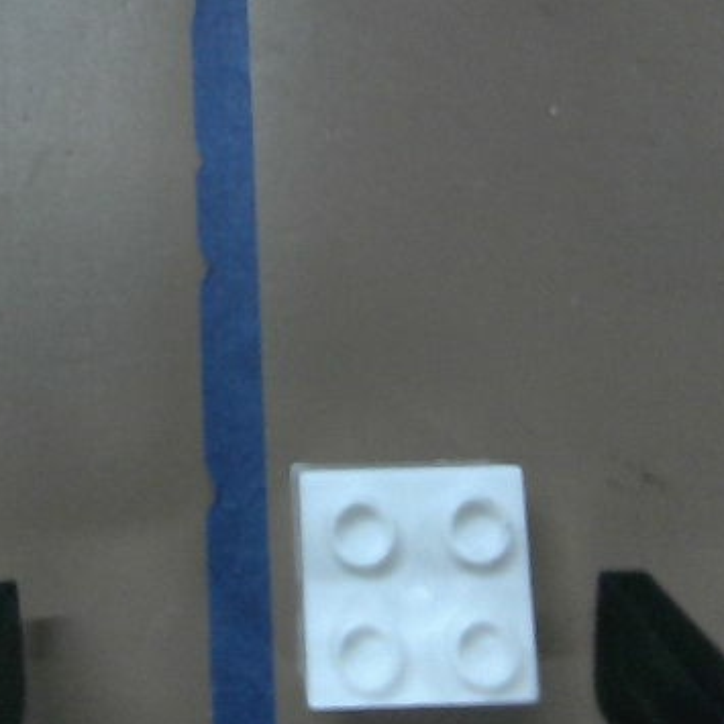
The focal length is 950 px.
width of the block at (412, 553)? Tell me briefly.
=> The width of the block at (412, 553) is 3.2 centimetres.
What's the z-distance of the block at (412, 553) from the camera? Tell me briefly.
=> Relative to the camera, the block at (412, 553) sits at a depth of 13.6 centimetres.
